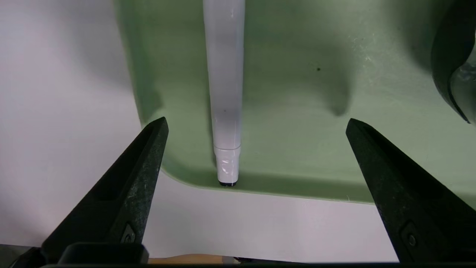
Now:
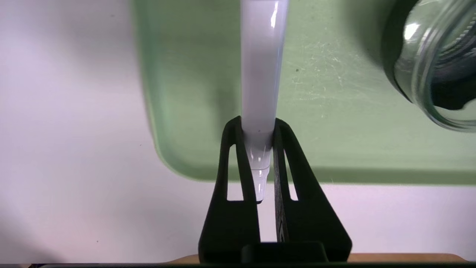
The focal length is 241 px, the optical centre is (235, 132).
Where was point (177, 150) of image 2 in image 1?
[172, 151]
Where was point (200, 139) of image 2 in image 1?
[198, 141]
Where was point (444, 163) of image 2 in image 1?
out of view
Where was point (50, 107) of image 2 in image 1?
[31, 95]
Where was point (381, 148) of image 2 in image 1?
hidden
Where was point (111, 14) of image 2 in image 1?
out of view
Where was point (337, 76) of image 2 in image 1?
[368, 80]
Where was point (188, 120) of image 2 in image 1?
[184, 120]
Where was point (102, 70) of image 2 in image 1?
[85, 58]
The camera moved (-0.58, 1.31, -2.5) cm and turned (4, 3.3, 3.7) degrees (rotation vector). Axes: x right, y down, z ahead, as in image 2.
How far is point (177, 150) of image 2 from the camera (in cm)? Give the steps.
Match in image 1: (172, 151)
Lens distortion: small
Without the rotation = (172, 151) rotated by (-4, -3.3, -3.7) degrees = (158, 173)
Shift in y = 173 − 150 = 23 px
Pixels from centre = 173 − 132 = 41 px
Depth = (focal length × move down − pixels from centre × move ahead) ÷ shift = (241 × 1.31 − 41 × (-2.5)) ÷ 23 = (315.71 − (-102.5)) ÷ 23 = 418.21 ÷ 23 = 18.2 cm
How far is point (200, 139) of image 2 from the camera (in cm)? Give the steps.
Match in image 1: (198, 141)
Lens distortion: small
Without the rotation = (198, 141) rotated by (-4, -3.3, -3.7) degrees = (185, 161)
Shift in y = 161 − 139 = 22 px
Pixels from centre = 161 − 132 = 29 px
Depth = (focal length × move down − pixels from centre × move ahead) ÷ shift = (241 × 1.31 − 29 × (-2.5)) ÷ 22 = (315.71 − (-72.5)) ÷ 22 = 388.21 ÷ 22 = 17.6 cm
